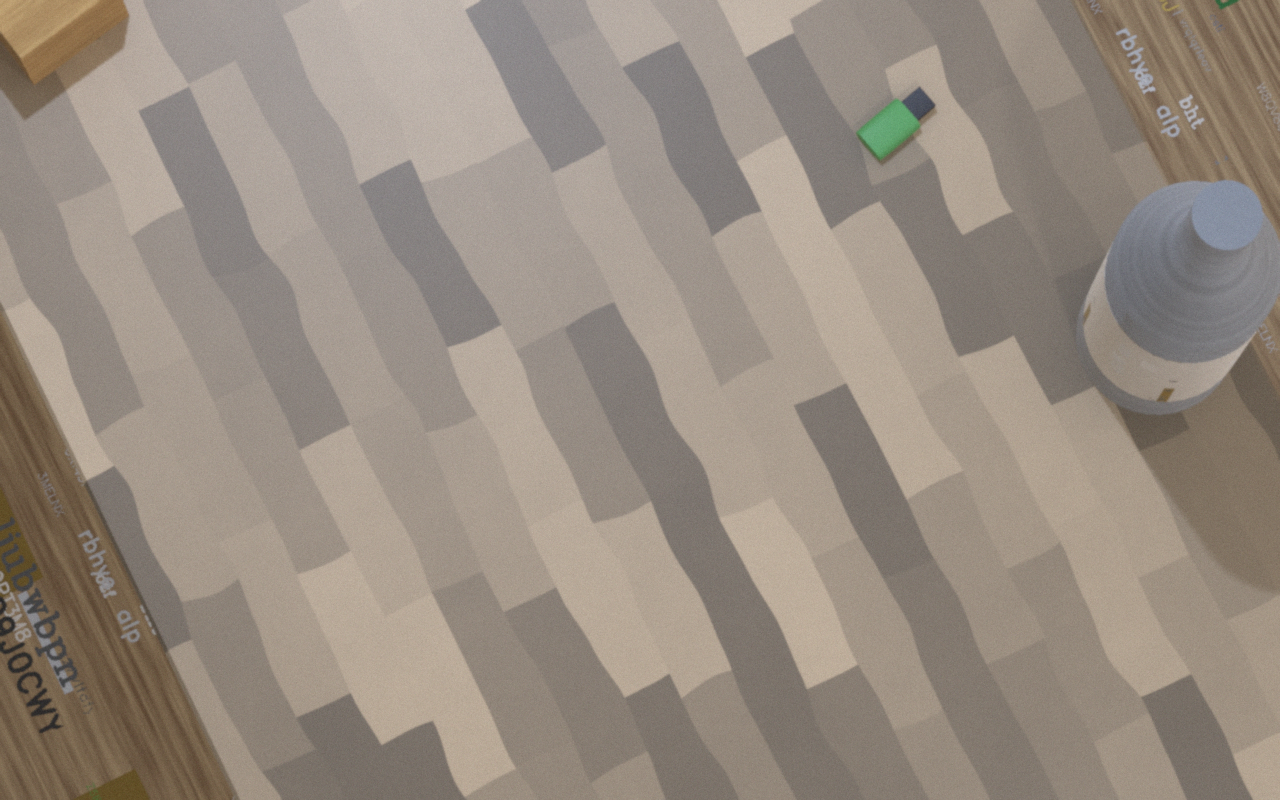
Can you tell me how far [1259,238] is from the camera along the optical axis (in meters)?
2.27

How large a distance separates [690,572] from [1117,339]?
0.25 meters

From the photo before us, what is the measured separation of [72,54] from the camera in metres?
2.50

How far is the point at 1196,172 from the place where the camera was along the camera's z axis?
339.7 cm

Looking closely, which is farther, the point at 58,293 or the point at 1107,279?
the point at 58,293

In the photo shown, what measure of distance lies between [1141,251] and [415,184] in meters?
0.40

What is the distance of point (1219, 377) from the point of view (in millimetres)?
2419

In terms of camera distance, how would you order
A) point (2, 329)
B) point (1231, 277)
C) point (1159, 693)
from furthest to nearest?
point (2, 329), point (1159, 693), point (1231, 277)

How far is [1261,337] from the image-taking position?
338.0cm

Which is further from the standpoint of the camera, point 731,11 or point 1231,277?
point 731,11

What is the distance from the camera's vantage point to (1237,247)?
2.19m

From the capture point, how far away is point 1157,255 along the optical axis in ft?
7.43

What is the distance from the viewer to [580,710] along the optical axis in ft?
8.06

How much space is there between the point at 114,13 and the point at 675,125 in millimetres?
274

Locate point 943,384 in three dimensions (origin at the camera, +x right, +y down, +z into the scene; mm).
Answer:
(145, -7, 2483)

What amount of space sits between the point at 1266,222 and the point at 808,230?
277mm

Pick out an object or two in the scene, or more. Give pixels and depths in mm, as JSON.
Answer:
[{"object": "USB stick", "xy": [895, 123], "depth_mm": 2493}]

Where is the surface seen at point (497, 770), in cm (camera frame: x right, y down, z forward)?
(-6.7, 17.5, 245.3)
